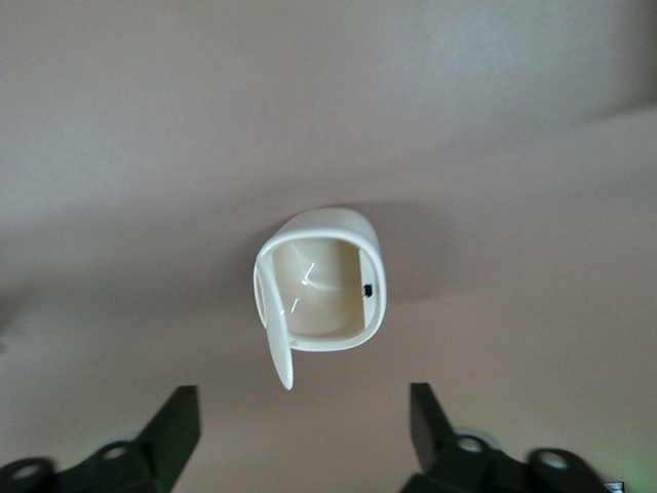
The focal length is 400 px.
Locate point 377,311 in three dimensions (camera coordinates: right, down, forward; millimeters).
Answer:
(44, 64, 396)

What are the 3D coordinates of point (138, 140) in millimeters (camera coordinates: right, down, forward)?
(-248, -136, 499)

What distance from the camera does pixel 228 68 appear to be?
0.46 meters

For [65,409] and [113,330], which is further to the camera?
[65,409]

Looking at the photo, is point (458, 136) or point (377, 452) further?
point (377, 452)

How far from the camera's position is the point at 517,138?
17.97 inches

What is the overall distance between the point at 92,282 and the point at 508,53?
2.027ft

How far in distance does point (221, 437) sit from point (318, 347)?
0.35m

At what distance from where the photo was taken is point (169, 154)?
50.1cm

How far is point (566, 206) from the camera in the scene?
475 millimetres

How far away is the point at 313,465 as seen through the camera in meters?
0.64

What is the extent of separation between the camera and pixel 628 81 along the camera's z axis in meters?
0.43

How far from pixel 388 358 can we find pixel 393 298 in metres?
0.10

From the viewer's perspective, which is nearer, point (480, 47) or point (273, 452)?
point (480, 47)

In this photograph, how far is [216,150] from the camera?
0.49 m

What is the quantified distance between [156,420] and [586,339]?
0.57m

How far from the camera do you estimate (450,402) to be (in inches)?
22.69

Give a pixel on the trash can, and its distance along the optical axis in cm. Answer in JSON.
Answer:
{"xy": [325, 287], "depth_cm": 50.0}

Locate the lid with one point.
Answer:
(274, 345)
